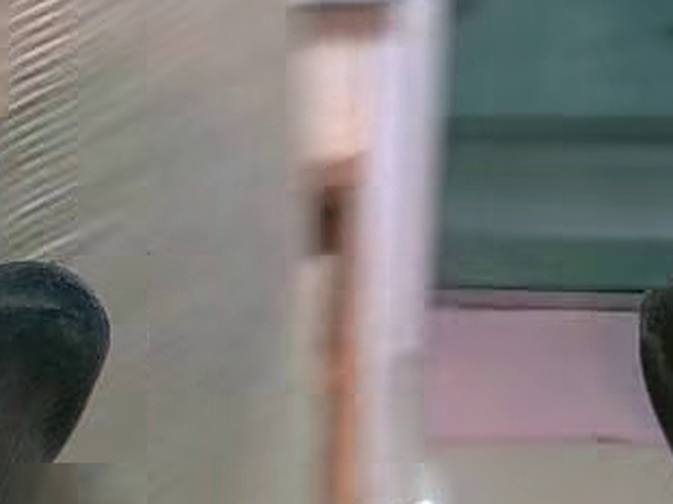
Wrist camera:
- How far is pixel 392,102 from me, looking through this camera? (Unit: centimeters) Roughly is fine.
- Approximately 68 cm.
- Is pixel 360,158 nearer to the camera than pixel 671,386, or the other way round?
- Pixel 671,386, it seems.
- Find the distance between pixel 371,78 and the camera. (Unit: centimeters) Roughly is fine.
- It's roughly 67 cm from the lens.
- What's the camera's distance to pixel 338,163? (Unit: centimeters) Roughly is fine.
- 69 cm from the camera.
